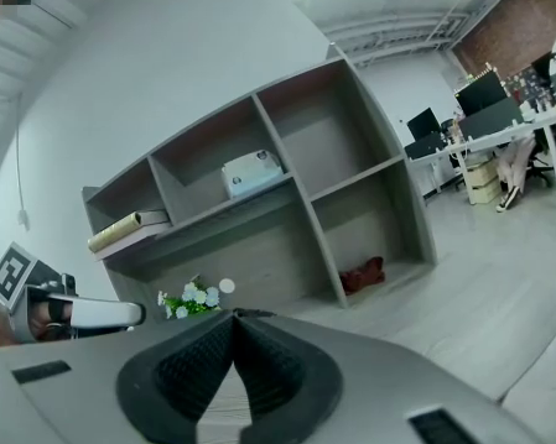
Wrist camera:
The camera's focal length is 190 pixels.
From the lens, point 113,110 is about 20.0 inches away.
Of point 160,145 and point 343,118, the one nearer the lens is point 160,145.
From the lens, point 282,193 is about 20.7 inches away.
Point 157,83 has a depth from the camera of 19.8 inches.
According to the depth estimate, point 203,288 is 21.4 inches from the camera.
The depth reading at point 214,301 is 18.3 inches.
